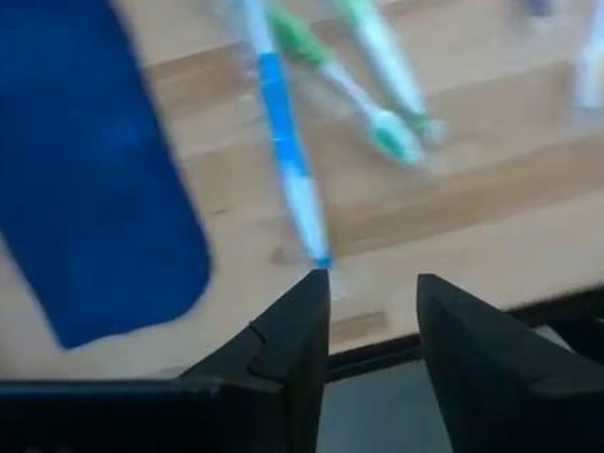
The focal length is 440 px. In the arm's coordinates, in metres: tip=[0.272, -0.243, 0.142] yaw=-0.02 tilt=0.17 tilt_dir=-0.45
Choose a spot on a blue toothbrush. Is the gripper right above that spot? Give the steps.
Blue toothbrush: at (282, 141)
Spot straight below the gripper: (312, 144)
Gap right in the image ~ -0.016 m
Gap up in the image ~ 0.005 m
Image right, in the arm's axes = (cos(yaw), sin(yaw)) = (cos(-0.02), sin(-0.02)) = (1.000, -0.020)
Image up, in the arm's axes = (-sin(yaw), cos(yaw)) = (0.020, 1.000)
Move = gap right * image right + gap up * image up = -0.016 * (1.000, -0.020) + 0.005 * (0.020, 1.000) = (-0.016, 0.005) m
New position = tip + move = (0.272, -0.243) + (-0.016, 0.005) = (0.256, -0.238) m
Distance to move = sqrt((-0.016)**2 + 0.005**2) = 0.017 m
Lined up (within 0.02 m)? 0.017 < 0.02, so yes
